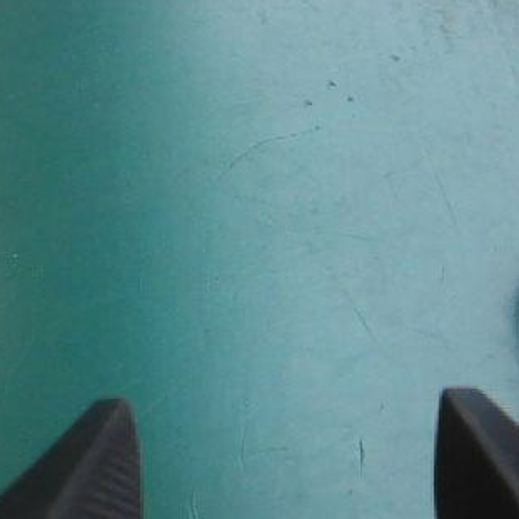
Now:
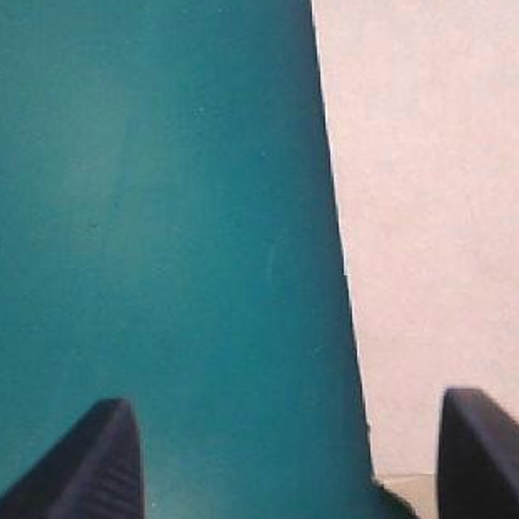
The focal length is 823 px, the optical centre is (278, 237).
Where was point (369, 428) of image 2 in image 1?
out of view
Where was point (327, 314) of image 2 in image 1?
hidden
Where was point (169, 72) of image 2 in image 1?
out of view
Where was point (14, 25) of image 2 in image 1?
out of view
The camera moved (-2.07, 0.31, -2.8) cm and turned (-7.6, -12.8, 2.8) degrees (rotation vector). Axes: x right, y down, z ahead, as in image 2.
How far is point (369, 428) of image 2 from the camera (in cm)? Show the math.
Same point in image 1: out of view, so can't triangulate
Estimated depth ≈ 28.2 cm
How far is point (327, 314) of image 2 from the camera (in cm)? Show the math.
Same point in image 1: hidden, so can't triangulate
Estimated depth ≈ 30.1 cm
